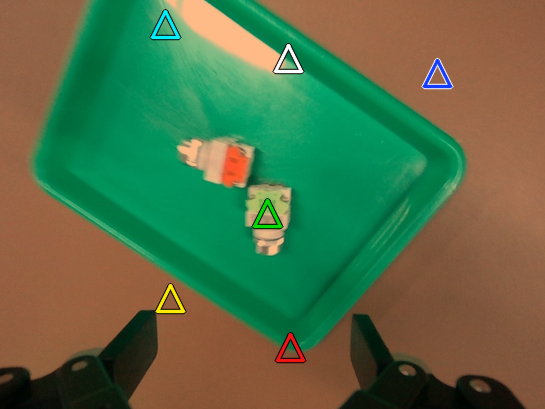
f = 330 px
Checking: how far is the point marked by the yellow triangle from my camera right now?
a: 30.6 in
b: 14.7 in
b
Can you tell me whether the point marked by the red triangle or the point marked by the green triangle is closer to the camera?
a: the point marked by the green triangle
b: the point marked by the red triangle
a
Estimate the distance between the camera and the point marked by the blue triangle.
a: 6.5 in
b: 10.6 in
b
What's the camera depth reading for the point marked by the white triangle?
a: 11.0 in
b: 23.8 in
a
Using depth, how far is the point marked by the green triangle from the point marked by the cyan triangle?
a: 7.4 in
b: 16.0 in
a
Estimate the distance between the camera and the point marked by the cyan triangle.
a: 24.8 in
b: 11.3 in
b
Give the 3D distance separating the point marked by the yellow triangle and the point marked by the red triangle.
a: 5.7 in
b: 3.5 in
a
